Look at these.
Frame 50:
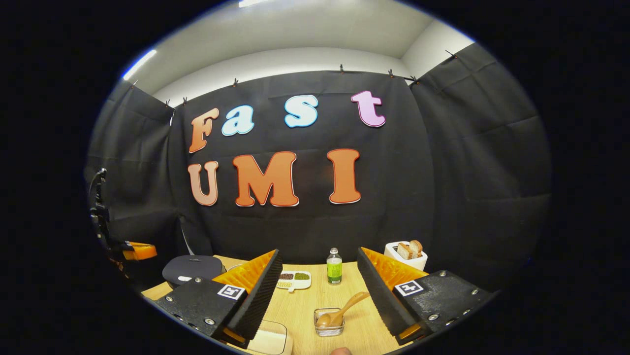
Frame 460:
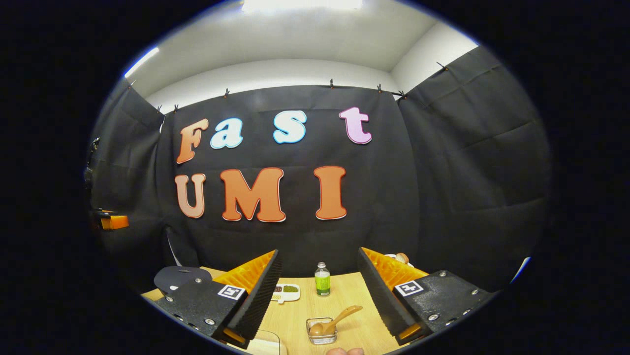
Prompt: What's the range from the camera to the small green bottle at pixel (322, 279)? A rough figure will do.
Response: 496 millimeters

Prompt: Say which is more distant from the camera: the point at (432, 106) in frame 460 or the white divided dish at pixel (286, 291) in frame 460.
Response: The point at (432, 106) in frame 460

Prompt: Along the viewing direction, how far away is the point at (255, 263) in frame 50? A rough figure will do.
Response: 108 millimeters

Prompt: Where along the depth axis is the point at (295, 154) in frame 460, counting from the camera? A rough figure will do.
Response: 808 millimeters

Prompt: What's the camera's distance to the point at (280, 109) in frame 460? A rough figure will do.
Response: 850 millimeters

